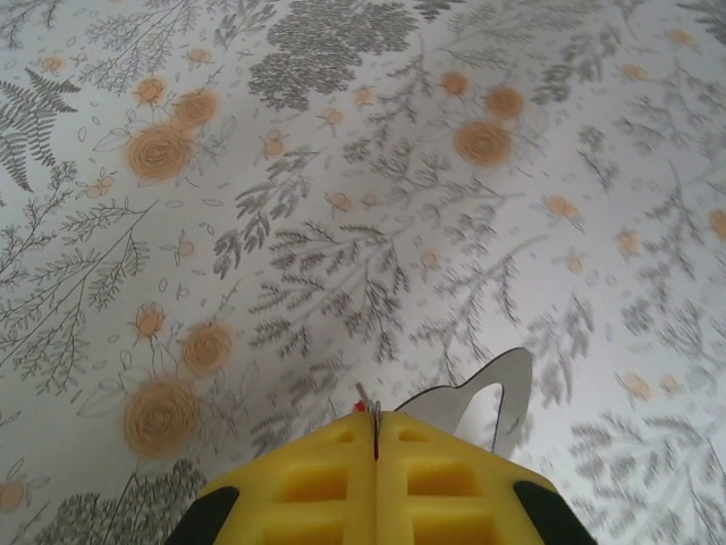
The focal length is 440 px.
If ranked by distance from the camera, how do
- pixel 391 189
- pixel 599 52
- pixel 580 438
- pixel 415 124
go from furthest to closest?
pixel 599 52 > pixel 415 124 > pixel 391 189 > pixel 580 438

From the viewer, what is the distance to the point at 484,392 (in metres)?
0.241

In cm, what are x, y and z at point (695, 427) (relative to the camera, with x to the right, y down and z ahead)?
(17.7, 8.3, 23.5)

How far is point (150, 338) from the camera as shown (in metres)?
0.249

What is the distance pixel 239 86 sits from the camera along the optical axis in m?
0.319

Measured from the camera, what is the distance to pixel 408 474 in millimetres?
70

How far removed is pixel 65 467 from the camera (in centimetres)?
22.4

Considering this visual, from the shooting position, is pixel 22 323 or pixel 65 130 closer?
pixel 22 323

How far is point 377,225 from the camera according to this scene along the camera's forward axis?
0.278 metres

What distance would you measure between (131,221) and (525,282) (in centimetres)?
24.7

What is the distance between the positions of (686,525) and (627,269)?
5.40 inches

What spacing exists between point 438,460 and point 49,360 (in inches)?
10.11

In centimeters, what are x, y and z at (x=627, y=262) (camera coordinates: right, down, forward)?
(16.1, -0.6, 27.0)

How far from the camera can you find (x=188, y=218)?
278 mm

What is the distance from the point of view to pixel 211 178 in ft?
0.950

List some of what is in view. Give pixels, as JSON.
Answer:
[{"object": "grey keyring", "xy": [505, 392]}]

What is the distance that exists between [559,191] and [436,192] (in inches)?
3.23

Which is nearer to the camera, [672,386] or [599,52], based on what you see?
[672,386]
